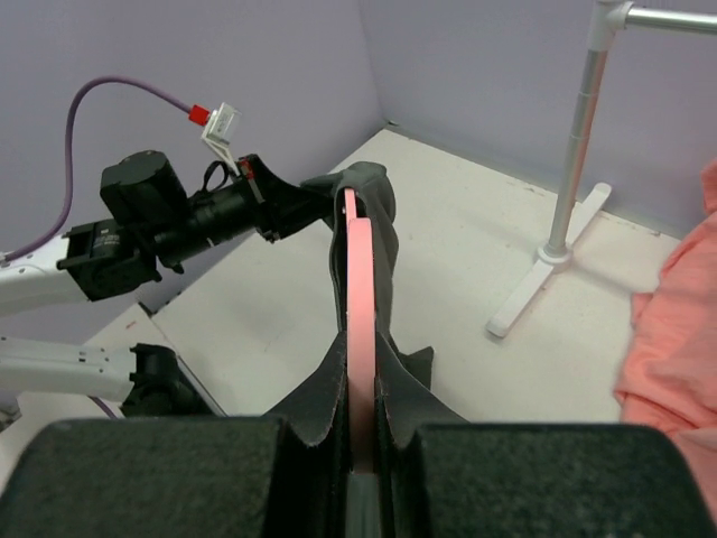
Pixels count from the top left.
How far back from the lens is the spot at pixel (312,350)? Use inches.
about 29.6 in
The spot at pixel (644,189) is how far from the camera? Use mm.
about 746 mm
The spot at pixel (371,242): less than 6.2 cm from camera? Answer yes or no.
no
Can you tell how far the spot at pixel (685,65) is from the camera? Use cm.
about 58.9 cm
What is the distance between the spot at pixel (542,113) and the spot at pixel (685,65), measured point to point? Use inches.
about 9.2 in
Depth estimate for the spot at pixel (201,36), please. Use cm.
about 75.8 cm
